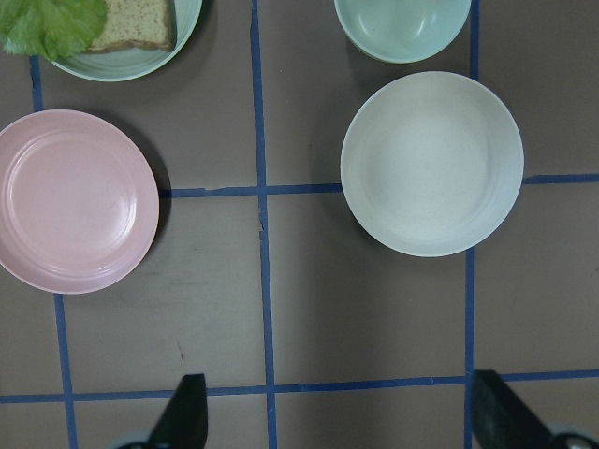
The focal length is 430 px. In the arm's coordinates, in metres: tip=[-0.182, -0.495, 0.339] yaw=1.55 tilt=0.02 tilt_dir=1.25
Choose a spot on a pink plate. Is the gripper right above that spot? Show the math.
Pink plate: pixel (80, 192)
Going straight down, the gripper lands at: (308, 242)
Error right in the picture ≈ -0.257 m
Error up in the picture ≈ 0.061 m
Picture right, in the arm's axes = (cos(yaw), sin(yaw)) = (cos(1.55), sin(1.55)) = (0.021, 1.000)
Picture up, in the arm's axes = (-sin(yaw), cos(yaw)) = (-1.000, 0.021)
Move = error right · picture right + error up · picture up = -0.257 · (0.021, 1.000) + 0.061 · (-1.000, 0.021) = (-0.066, -0.256) m
Target = tip + move = (-0.182, -0.495) + (-0.066, -0.256) = (-0.248, -0.751) m
Distance to move = √((-0.066)² + (-0.256)²) = 0.264 m
Lined up (within 0.02 m)? 0.264 ≥ 0.02, so no
